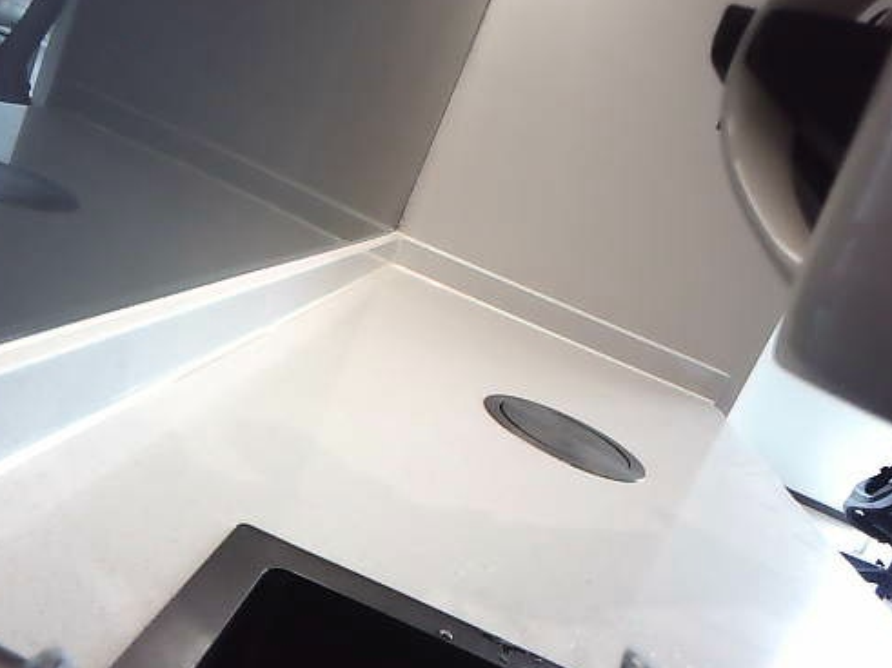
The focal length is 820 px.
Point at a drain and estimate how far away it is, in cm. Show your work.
Pixel: (558, 434)
Endpoints: (485, 398), (643, 477)
Apparent span = √((643 − 485)² + (477 − 398)²) = 177 px
Physical span ≈ 16.4 cm
Distance = focal length × physical span ÷ apparent span = 820 × 16.4 ÷ 177 = 76.0 cm
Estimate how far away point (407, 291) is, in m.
1.159
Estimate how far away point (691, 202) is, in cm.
121.3
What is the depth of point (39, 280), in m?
0.388
